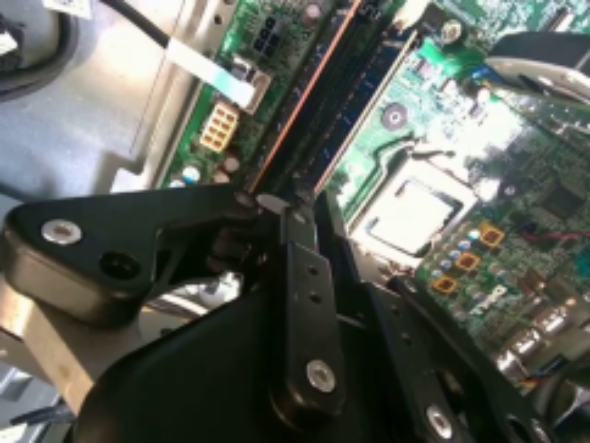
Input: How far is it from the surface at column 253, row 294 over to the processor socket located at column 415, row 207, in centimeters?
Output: 12.4 centimetres.
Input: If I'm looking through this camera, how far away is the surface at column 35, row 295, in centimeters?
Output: 6.6 centimetres.
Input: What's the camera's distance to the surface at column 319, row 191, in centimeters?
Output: 15.7 centimetres.
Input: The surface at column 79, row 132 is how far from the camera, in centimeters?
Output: 17.9 centimetres.
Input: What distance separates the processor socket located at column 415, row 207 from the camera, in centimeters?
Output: 18.5 centimetres.
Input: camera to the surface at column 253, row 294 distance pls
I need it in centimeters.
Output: 8.6 centimetres.
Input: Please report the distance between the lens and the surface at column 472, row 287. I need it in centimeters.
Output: 21.8 centimetres.
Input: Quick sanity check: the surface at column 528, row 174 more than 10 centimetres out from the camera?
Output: Yes.
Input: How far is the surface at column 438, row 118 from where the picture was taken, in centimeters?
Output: 16.6 centimetres.
